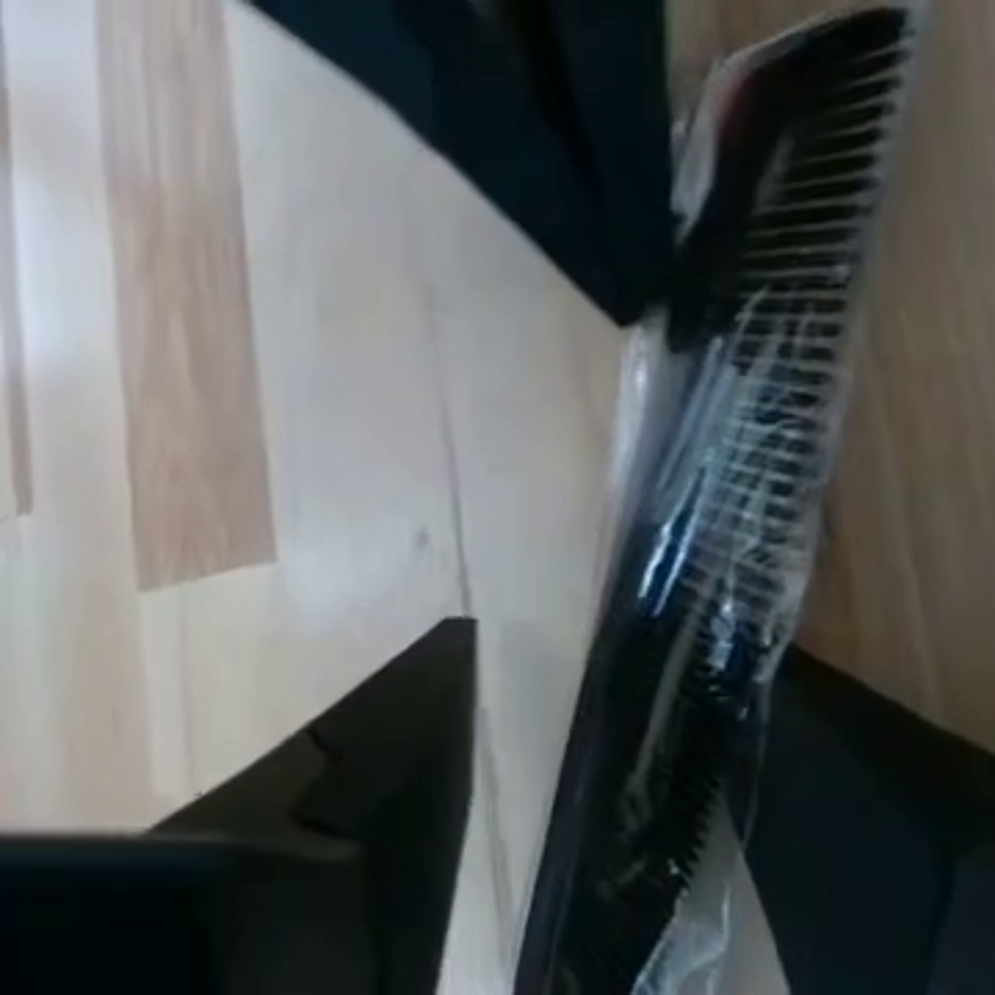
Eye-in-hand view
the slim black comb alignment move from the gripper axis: 1.0 cm right, 1.9 cm up
